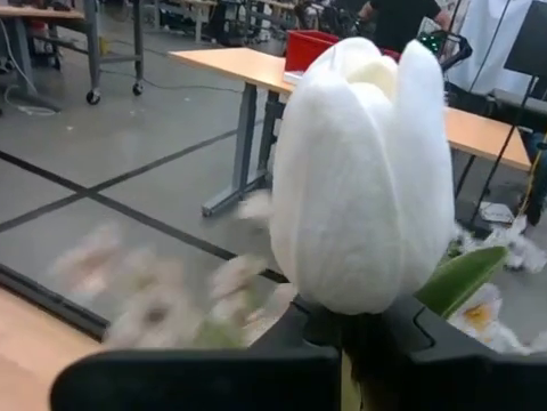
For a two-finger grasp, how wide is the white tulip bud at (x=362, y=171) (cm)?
3.9

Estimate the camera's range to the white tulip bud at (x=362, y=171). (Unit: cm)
7.1

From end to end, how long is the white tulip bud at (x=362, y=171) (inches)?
2.5

